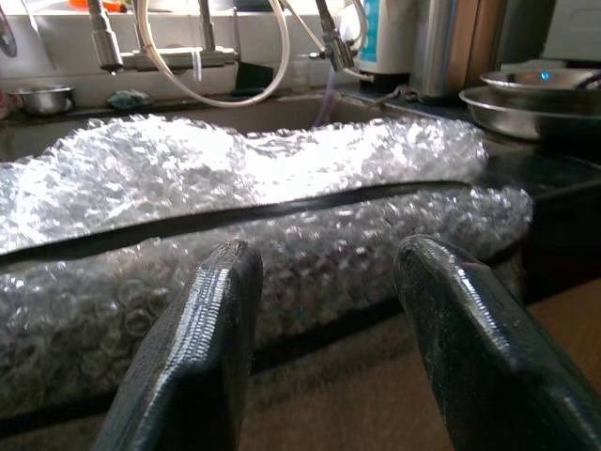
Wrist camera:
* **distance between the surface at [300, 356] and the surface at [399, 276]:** 102 millimetres.
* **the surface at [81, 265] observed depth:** 146 millimetres.
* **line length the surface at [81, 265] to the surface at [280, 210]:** 87 millimetres.
